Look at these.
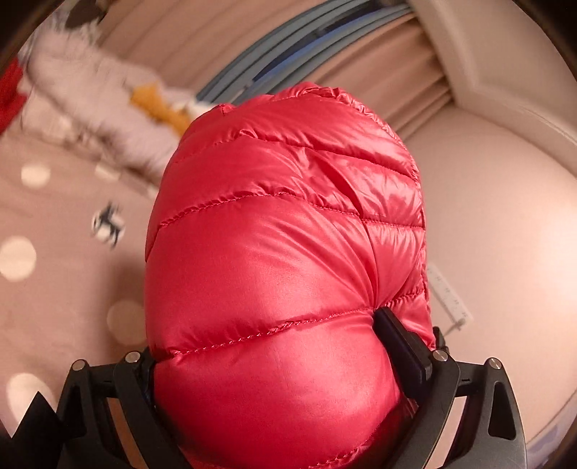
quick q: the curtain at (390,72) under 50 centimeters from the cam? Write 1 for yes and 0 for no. 0
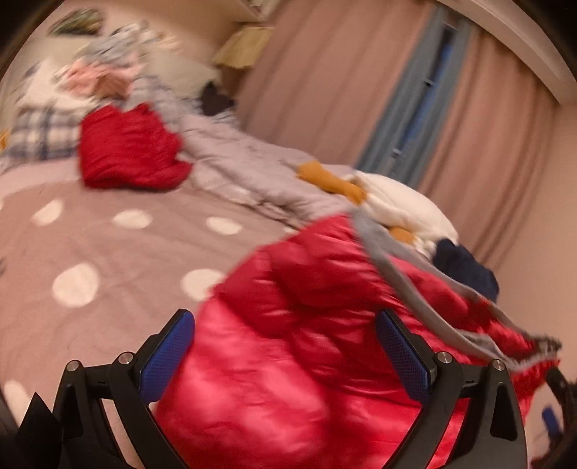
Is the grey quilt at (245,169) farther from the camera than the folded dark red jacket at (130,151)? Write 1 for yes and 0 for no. 1
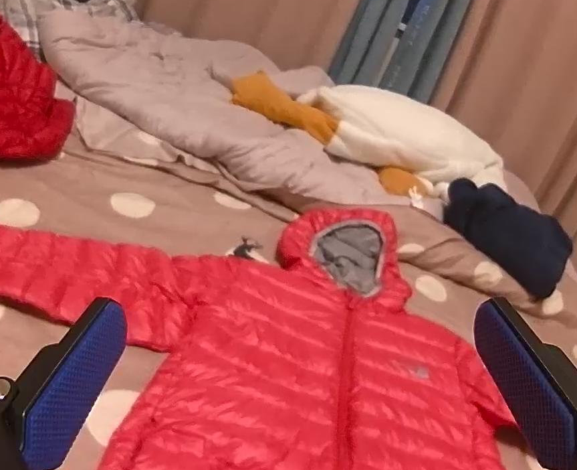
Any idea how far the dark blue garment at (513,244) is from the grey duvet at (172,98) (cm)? 79.9 centimeters
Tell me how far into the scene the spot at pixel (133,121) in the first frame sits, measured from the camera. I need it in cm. 42.1 centimeters
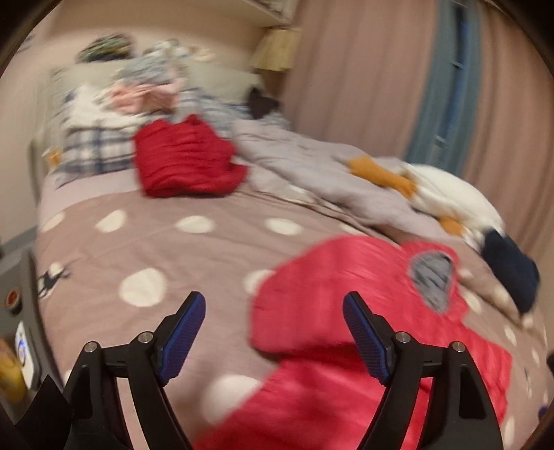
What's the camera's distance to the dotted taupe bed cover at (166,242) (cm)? 32.8 centimeters
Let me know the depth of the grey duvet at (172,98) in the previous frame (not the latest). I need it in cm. 86.3 centimeters
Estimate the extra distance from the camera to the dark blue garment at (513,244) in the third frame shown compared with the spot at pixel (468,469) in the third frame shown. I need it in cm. 38.7 centimeters
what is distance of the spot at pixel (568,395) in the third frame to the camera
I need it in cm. 6.6 centimeters
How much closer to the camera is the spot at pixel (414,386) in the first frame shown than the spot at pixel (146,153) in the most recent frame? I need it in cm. 38.3 centimeters
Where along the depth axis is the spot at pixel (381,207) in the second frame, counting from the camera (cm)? 68.8 centimeters
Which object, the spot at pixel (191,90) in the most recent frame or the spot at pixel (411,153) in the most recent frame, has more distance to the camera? the spot at pixel (411,153) in the most recent frame
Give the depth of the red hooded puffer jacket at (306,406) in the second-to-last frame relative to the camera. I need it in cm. 38.4 centimeters
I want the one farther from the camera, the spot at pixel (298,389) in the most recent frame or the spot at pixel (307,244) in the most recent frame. the spot at pixel (307,244) in the most recent frame
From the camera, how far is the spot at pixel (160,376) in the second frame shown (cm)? 6.7 centimeters
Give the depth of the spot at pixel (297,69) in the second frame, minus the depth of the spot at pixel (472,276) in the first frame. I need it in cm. 29.1 centimeters
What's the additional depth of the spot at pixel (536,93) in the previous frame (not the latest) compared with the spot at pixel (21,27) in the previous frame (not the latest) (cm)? 50.6 centimeters
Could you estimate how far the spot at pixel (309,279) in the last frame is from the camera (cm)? 20.6 centimeters
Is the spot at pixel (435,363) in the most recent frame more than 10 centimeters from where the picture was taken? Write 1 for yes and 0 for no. 0
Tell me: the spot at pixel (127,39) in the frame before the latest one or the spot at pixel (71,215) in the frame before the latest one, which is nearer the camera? the spot at pixel (71,215) in the frame before the latest one
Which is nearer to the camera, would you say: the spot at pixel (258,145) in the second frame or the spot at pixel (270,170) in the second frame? the spot at pixel (270,170) in the second frame
